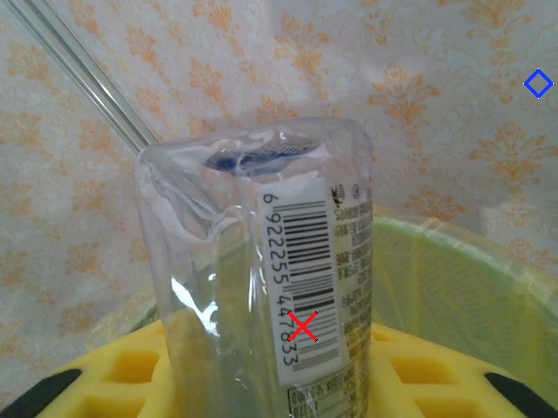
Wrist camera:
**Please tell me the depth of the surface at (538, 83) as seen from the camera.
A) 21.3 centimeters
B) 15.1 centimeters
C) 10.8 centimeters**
A

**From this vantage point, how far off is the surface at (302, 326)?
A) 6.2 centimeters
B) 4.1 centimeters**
A

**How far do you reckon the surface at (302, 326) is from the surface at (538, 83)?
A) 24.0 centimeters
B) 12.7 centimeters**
A

